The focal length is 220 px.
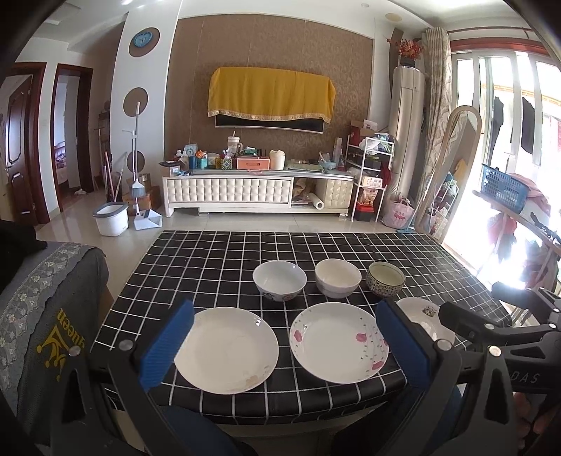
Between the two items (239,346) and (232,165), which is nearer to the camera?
(239,346)

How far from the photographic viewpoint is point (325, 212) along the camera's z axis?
2.034 meters

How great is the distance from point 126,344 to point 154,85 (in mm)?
2396

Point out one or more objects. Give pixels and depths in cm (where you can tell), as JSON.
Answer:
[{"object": "bowls", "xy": [279, 279], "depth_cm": 49.9}, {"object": "grey cloth-covered seat", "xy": [45, 301]}, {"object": "plain plate", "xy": [228, 347], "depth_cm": 33.6}]

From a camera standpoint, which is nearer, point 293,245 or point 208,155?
point 293,245

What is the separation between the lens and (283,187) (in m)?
1.853

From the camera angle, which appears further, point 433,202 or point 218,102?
point 433,202

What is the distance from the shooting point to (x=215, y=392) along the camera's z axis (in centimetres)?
23.7

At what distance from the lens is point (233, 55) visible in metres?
1.482

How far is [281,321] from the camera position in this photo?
41.7 centimetres

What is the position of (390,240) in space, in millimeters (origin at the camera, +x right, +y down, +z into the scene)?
(428, 19, 792)

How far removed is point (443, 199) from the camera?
218.1cm

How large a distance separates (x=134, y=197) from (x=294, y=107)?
1.615 meters

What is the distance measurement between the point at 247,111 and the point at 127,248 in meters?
1.542

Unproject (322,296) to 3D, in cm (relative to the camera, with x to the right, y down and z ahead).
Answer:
(9.0, 14.6, 49.3)

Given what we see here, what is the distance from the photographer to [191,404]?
0.231 metres

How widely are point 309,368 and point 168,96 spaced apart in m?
2.344

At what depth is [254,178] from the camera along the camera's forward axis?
1762 millimetres
